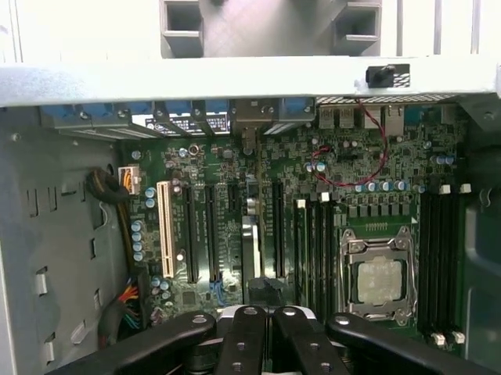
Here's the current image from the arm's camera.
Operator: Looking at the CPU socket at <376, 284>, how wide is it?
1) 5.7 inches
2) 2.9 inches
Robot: 2) 2.9 inches
